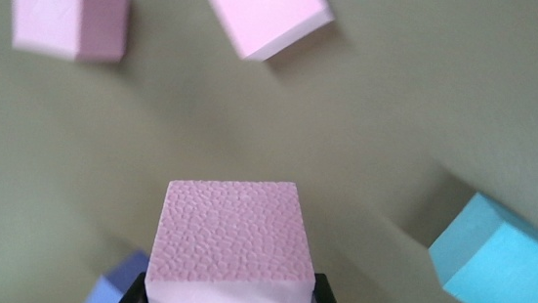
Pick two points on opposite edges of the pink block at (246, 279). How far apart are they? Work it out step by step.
Actual size ≈ 6.0 cm
Opposite edges: (145, 279), (313, 279)
Size in the image = 313 − 145 = 168 px
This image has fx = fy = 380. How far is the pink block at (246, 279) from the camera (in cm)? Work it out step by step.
Depth = focal length × actual size ÷ size in the image = 380 × 6.0 ÷ 168 = 13.6 cm
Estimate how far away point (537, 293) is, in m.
0.240
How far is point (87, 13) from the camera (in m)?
0.289
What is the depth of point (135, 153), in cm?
36.6
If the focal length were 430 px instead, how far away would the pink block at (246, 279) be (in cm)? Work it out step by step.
Depth = focal length × actual size ÷ size in the image = 430 × 6.0 ÷ 168 = 15.4 cm
